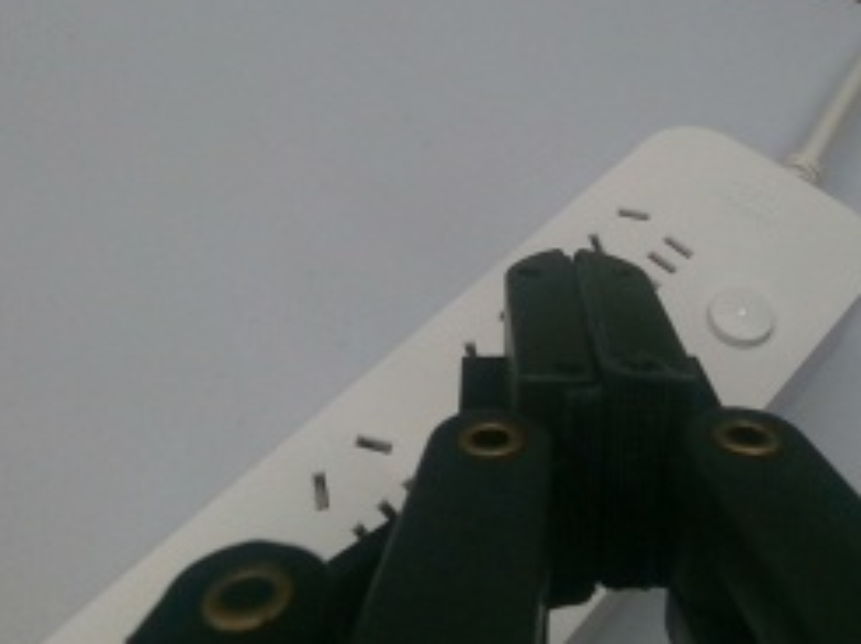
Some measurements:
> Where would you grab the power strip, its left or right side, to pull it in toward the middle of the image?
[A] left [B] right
[A]
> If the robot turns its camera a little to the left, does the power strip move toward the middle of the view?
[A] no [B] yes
[A]
